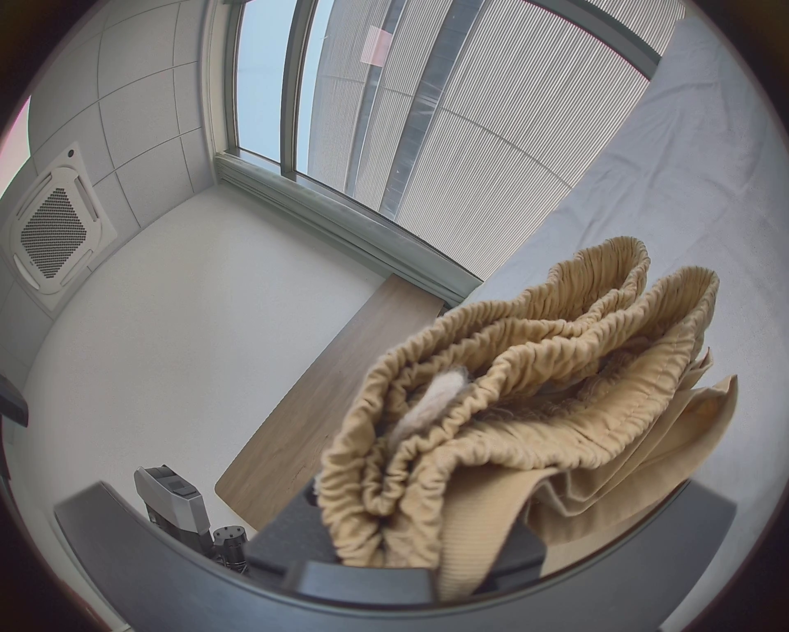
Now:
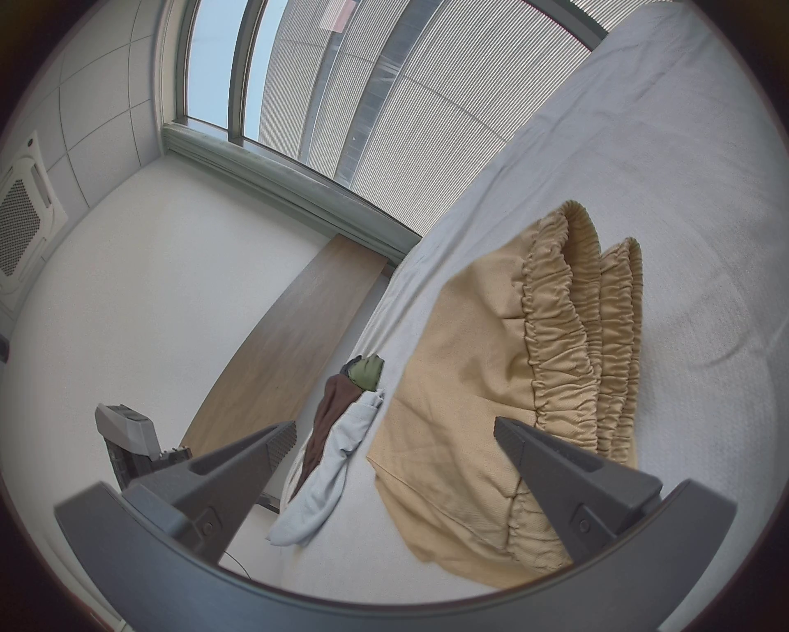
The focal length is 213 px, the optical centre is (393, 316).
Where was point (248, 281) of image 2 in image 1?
[301, 320]
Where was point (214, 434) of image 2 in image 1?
[256, 477]
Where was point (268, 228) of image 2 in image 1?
[321, 266]
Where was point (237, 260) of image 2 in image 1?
[290, 297]
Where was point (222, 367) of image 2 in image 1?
[270, 409]
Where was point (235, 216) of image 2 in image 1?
[288, 251]
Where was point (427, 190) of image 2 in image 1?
[488, 231]
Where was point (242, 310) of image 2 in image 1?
[294, 350]
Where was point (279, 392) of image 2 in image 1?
[328, 441]
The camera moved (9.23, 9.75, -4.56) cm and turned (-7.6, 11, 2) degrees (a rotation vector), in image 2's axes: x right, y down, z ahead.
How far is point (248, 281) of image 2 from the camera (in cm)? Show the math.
Match in image 1: (301, 320)
Lens distortion: too large to triangulate
Depth ≈ 102.5 cm
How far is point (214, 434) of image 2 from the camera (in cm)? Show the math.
Match in image 1: (256, 477)
Lens distortion: too large to triangulate
Depth ≈ 65.2 cm
